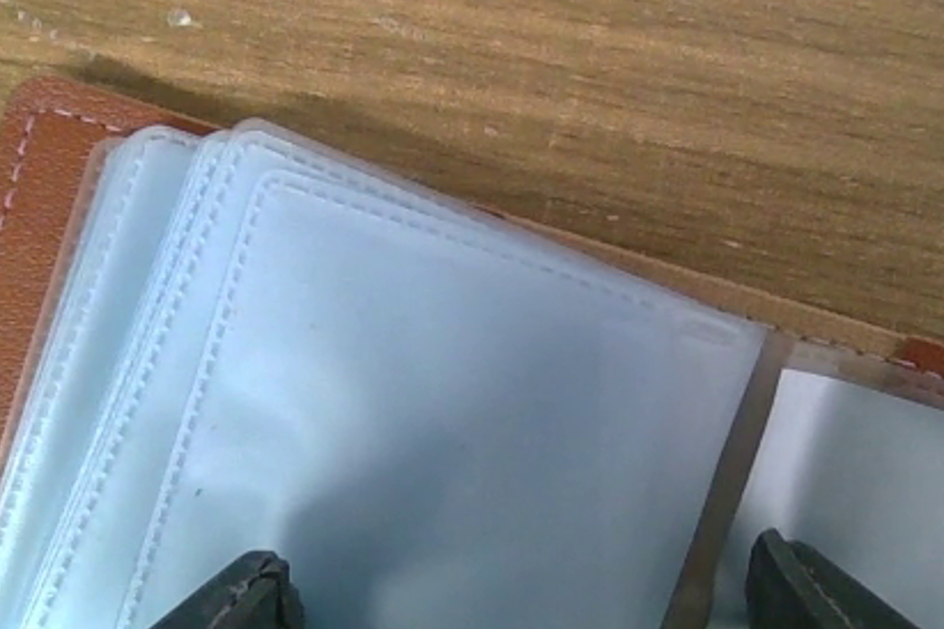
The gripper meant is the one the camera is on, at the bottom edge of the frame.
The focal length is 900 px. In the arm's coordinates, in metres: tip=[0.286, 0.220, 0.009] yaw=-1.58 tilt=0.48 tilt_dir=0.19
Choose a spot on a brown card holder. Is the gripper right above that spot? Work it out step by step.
Brown card holder: at (56, 120)
Spot straight below the gripper: (528, 597)
Gap right in the picture ≈ -0.056 m
Gap up in the picture ≈ 0.052 m
Picture right, in the arm's axes = (cos(yaw), sin(yaw)) = (cos(-1.58), sin(-1.58)) = (-0.009, -1.000)
Picture up, in the arm's axes = (-sin(yaw), cos(yaw)) = (1.000, -0.009)
Move = gap right × picture right + gap up × picture up = -0.056 × (-0.009, -1.000) + 0.052 × (1.000, -0.009) = (0.053, 0.056) m
Goal = tip + move = (0.286, 0.220) + (0.053, 0.056) = (0.339, 0.276) m
Length of the move = √(0.053² + 0.056²) = 0.077 m
Lined up (within 0.02 m)? 0.077 ≥ 0.02, so no
